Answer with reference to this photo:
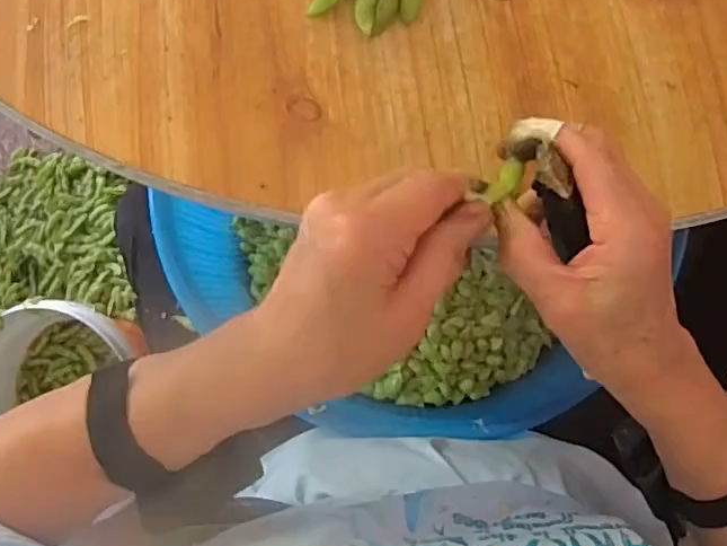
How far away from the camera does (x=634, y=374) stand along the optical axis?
29.3 centimetres

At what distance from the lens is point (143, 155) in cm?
37.4

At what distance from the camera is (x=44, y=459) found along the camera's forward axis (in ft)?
0.945

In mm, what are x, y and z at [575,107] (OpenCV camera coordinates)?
(120, -92, 371)

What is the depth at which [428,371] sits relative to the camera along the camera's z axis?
0.533 m

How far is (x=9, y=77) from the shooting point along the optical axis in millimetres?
379

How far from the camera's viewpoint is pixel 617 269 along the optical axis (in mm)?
277

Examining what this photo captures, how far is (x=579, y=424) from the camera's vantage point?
491 millimetres

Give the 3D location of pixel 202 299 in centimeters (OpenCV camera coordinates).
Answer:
(-11.6, 1.9, 49.4)

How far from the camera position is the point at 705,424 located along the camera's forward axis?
0.299m

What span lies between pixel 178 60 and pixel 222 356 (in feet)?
0.608

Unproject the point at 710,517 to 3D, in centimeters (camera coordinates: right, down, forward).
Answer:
(18.8, 13.4, 32.7)

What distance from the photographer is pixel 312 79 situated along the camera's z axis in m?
0.376
